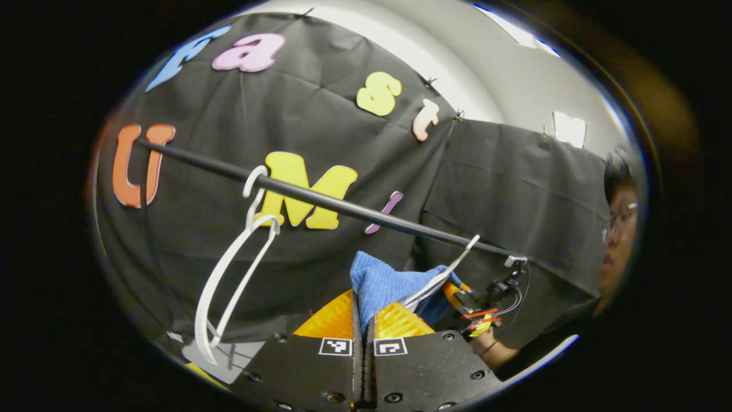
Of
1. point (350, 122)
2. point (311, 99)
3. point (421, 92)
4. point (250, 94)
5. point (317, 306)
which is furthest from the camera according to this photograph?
point (317, 306)

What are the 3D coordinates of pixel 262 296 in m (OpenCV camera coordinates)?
(-0.454, 0.436, 0.637)

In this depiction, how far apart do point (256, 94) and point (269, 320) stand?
1.23m

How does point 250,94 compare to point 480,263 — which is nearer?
point 250,94

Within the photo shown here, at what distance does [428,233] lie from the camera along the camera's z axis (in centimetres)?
22.6

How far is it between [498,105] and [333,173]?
6.352 feet

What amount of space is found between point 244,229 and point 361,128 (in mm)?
566

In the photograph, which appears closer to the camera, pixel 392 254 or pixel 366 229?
pixel 366 229

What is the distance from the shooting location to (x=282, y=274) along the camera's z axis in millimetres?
643

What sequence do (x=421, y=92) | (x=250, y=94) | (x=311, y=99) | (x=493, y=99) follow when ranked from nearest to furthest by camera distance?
(x=250, y=94), (x=311, y=99), (x=421, y=92), (x=493, y=99)

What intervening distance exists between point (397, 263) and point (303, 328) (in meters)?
1.03

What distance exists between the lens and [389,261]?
100.7 cm

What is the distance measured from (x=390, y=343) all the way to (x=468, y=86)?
73.17 inches

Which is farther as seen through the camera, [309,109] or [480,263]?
[480,263]

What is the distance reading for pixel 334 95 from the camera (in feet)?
1.62

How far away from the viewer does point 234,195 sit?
1.427ft

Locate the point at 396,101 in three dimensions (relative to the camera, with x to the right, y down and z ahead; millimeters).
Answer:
(134, -518, 636)

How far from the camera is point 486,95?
3.732 feet

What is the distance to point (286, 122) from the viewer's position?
45.6 cm

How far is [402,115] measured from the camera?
2.258 feet

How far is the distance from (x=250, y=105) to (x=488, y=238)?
1.07m

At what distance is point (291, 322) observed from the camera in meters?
0.90

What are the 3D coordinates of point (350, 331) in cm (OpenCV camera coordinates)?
(-0.7, 7.4, 7.9)
